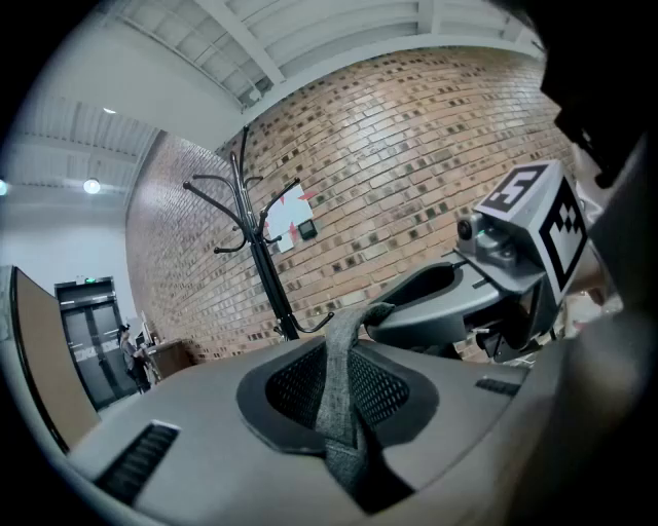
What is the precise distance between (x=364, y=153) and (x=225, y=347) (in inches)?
67.48

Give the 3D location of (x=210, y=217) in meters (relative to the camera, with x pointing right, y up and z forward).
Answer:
(-0.943, 0.350, 1.015)

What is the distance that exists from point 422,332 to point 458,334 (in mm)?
22

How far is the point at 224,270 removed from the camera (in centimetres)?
99.8

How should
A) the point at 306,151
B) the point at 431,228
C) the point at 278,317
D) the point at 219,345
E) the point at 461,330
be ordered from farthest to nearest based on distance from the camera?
the point at 219,345
the point at 306,151
the point at 431,228
the point at 278,317
the point at 461,330

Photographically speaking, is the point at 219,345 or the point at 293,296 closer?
the point at 293,296

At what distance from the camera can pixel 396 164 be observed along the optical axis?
2.128 feet

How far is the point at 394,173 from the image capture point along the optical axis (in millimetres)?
656

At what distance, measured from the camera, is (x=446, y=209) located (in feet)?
1.982

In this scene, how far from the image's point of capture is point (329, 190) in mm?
749

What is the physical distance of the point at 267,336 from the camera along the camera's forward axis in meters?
0.928

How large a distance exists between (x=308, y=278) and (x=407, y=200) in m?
0.628

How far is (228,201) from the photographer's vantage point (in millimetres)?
947

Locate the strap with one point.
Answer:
(338, 390)

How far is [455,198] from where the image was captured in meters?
0.585

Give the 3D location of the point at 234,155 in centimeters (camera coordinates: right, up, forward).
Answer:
(-35.8, 40.0, 46.0)

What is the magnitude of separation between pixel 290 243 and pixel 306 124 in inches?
29.07

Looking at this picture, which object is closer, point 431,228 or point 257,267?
point 257,267
